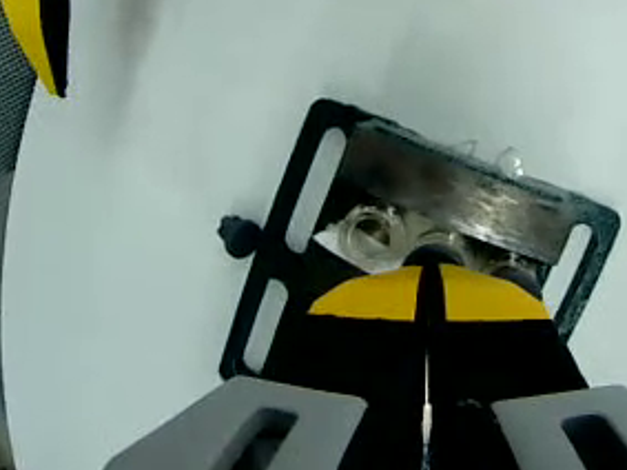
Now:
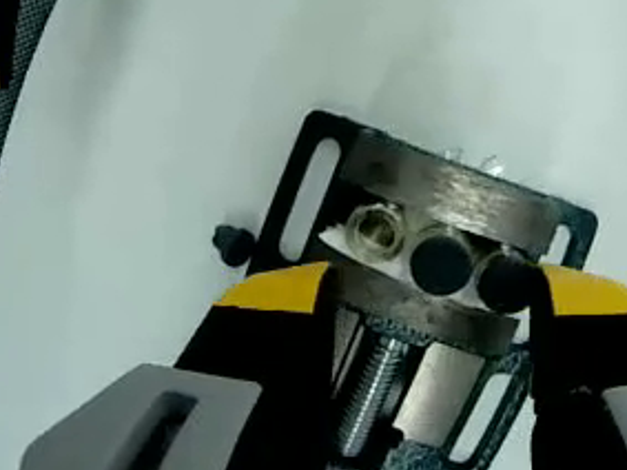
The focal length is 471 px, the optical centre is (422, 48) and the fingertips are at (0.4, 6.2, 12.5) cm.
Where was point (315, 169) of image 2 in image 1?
[321, 160]
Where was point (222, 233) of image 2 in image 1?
[228, 224]
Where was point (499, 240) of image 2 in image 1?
[506, 247]
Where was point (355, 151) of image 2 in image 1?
[355, 147]
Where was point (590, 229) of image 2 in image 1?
[612, 229]
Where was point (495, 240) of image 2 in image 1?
[501, 247]
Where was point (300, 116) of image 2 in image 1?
[306, 104]
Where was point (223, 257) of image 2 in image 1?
[228, 248]
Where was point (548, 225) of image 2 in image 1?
[559, 230]
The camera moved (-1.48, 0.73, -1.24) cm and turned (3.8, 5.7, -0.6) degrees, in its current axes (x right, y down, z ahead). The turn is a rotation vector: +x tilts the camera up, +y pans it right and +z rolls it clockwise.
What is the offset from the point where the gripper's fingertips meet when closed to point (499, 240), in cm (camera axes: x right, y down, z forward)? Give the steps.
Same point in image 1: (506, 247)
Lens distortion: noticeable, but triangulation still works here
Corrected for the turn = (506, 247) rotated by (-3.8, -5.7, 0.6) degrees = (458, 283)
Disparity in y = 283 - 240 = 43 px
Pixels from centre = 283 - 48 = 235 px
Depth = (focal length · move down - pixels from centre · move ahead) / disparity = (471 · 0.73 - 235 · (-1.24)) / 43 = (343.83 - (-291.4)) / 43 = 635.23 / 43 = 14.8 cm
Right of the camera ≈ 2.6 cm
Down from the camera ≈ 6.5 cm
From the fingertips = (right, down, depth) - fingertips = (2.6, 6.5, 14.8) - (0.4, 6.2, 12.5) = (2.2, 0.3, 2.3) cm
Between the fingers? no
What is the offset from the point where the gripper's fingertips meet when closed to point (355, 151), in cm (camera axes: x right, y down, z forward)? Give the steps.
Same point in image 1: (355, 147)
Lens distortion: small
Corrected for the turn = (355, 147) rotated by (-3.8, -5.7, 0.6) degrees = (304, 181)
Disparity in x = 304 - 355 = -51 px
Pixels from centre = 304 - 422 = -118 px
Depth = (focal length · move right - pixels from centre · move ahead) / disparity = (471 · (-1.48) - (-118) · (-1.24)) / (-51) = (-697.08 - 146.32) / (-51) = -843.4 / (-51) = 16.5 cm
Right of the camera = (x - centre x) · depth / focal length = (355 - 422) · 16.5 / 471 = -2.3 cm
Down from the camera = (y - centre y) · depth / focal length = (151 - 48) · 16.5 / 471 = 3.6 cm
From the fingertips = (right, down, depth) - fingertips = (-2.3, 3.6, 16.5) - (0.4, 6.2, 12.5) = (-2.7, -2.6, 4.0) cm
Between the fingers? no
